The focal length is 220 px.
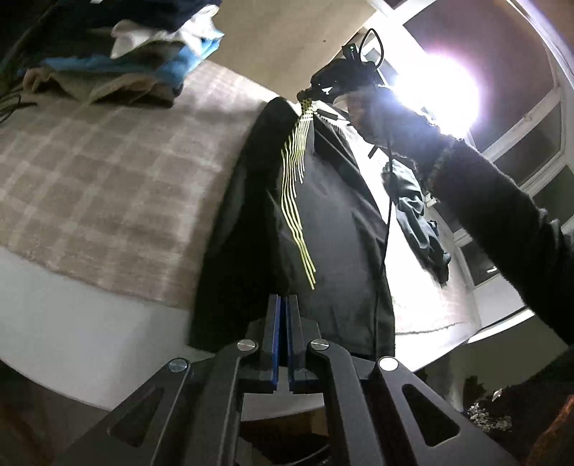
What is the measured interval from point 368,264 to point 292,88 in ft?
1.558

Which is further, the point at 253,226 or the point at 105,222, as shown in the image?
the point at 253,226

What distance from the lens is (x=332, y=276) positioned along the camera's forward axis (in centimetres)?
23.9

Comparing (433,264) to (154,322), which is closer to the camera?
(154,322)

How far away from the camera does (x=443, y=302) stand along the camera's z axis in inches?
18.61

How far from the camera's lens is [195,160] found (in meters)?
0.212

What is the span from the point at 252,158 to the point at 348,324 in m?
0.223

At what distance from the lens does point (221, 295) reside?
16.0cm

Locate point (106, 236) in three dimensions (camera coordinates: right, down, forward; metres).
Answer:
(-0.131, -0.003, 0.125)

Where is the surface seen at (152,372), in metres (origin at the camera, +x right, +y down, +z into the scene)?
(-0.084, 0.085, 0.104)

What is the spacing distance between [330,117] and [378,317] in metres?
0.587

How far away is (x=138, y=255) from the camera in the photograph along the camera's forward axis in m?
0.136

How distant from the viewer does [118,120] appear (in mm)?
169

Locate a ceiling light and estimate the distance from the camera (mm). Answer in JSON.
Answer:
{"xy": [435, 91], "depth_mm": 479}

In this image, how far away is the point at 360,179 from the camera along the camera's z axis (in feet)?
1.193

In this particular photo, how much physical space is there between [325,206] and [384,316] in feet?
0.550

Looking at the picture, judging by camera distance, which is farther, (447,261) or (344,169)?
(447,261)

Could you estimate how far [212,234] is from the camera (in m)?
0.182
